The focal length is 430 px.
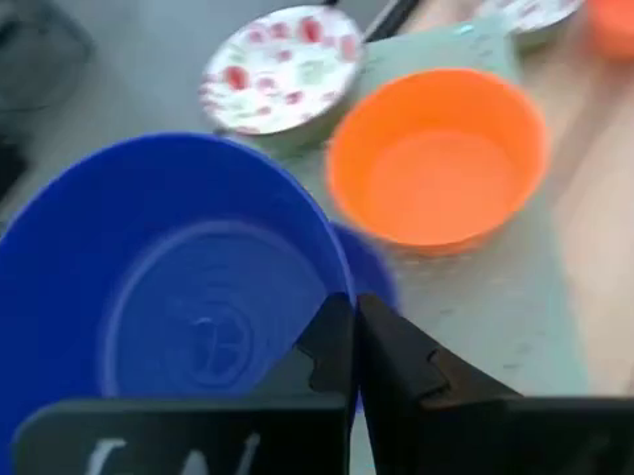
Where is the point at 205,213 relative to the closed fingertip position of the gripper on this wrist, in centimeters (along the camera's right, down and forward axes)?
(-4.9, -2.9, 4.2)

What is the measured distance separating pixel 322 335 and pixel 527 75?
1.666ft

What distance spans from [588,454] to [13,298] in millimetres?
149

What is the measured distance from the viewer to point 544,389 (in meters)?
0.221

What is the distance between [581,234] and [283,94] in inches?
11.71

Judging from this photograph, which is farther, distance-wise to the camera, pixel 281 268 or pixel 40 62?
pixel 40 62

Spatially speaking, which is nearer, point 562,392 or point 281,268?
point 281,268

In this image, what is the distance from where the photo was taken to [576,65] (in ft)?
1.534

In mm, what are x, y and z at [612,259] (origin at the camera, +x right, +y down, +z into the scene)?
(261, 19, 374)

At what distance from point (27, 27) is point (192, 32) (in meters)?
0.918

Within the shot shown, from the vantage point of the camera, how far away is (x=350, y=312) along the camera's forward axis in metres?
0.092

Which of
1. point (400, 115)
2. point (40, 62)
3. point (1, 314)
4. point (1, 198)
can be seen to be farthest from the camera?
point (40, 62)

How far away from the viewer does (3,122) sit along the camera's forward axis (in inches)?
87.77

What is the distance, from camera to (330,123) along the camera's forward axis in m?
0.306

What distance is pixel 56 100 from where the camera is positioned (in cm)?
218.5

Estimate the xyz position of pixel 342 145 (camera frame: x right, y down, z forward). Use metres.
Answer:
(0.017, -0.059, 0.278)

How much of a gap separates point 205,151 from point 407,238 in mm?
177

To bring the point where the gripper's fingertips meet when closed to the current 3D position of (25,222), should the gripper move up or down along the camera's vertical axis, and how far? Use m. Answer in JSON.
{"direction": "up", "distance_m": 0.025}

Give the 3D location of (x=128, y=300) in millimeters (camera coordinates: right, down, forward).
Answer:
(-68, 23, 154)

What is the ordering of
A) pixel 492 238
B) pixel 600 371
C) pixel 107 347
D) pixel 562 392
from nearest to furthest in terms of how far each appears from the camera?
1. pixel 107 347
2. pixel 562 392
3. pixel 492 238
4. pixel 600 371

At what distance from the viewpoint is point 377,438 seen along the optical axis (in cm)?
8.1

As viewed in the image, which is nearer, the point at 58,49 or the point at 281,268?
the point at 281,268

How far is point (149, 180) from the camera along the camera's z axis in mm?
140

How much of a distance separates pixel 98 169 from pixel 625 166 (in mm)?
455

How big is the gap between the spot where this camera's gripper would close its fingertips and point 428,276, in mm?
167

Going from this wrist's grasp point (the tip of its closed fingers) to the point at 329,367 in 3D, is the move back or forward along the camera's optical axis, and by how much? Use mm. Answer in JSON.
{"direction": "back", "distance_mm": 42}

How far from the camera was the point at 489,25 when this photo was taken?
0.335 metres
